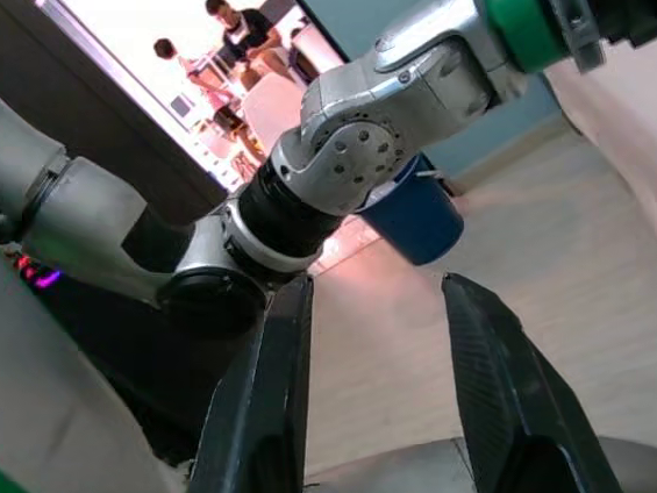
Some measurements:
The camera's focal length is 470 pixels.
Identify the one closer to the camera: the point at 295,234 or the point at 572,480.
The point at 572,480.
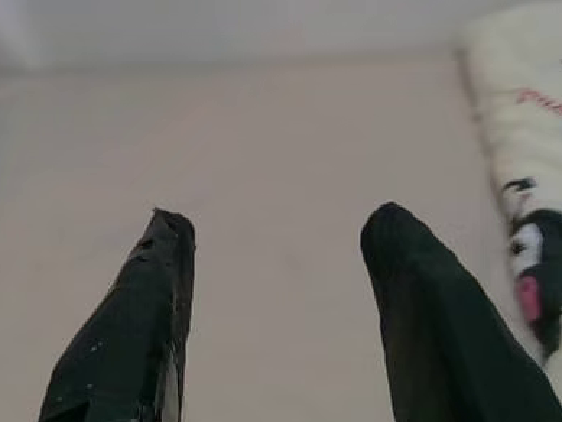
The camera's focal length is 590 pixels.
Identify the one closer to the camera: the point at 548,416 or the point at 3,175.
The point at 548,416.
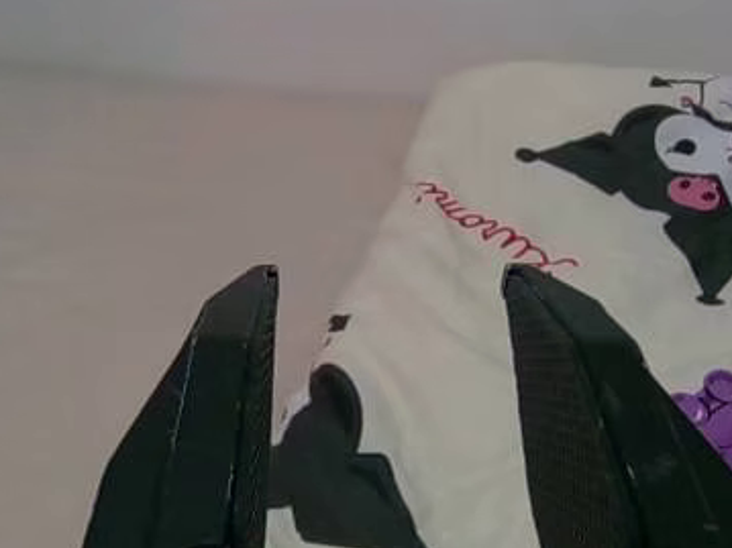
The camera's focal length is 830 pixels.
Identify the one closer to the camera: the point at 429,280 or the point at 127,163.
The point at 429,280.
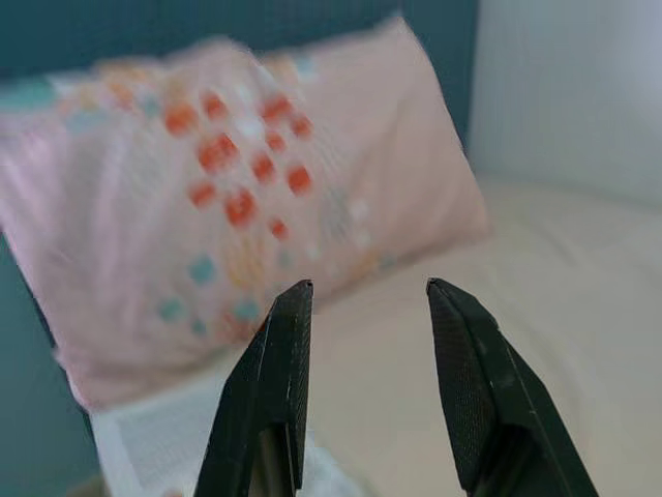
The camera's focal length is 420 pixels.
Identify the one closer to the camera: the point at 112,333 or the point at 397,129.
The point at 112,333.
